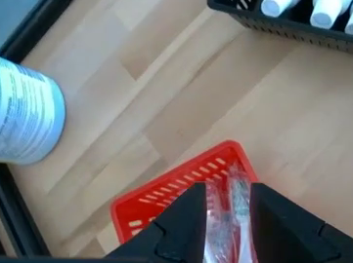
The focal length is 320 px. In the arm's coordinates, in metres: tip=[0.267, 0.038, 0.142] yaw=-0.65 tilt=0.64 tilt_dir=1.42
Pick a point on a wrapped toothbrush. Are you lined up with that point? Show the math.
Wrapped toothbrush: pixel (224, 256)
Spot straight below the gripper: (276, 201)
Gap right in the picture ≈ -0.033 m
Gap up in the picture ≈ -0.038 m
Picture right, in the arm's axes = (cos(yaw), sin(yaw)) = (cos(-0.65), sin(-0.65)) = (0.796, -0.605)
Picture up, in the arm's axes = (-sin(yaw), cos(yaw)) = (0.605, 0.796)
Move = gap right · picture right + gap up · picture up = -0.033 · (0.796, -0.605) + (-0.038) · (0.605, 0.796) = (-0.049, -0.010) m
Goal = tip + move = (0.267, 0.038) + (-0.049, -0.010) = (0.218, 0.028) m
Length of the move = √((-0.049)² + (-0.010)²) = 0.050 m
Lined up (within 0.02 m)? 0.050 ≥ 0.02, so no
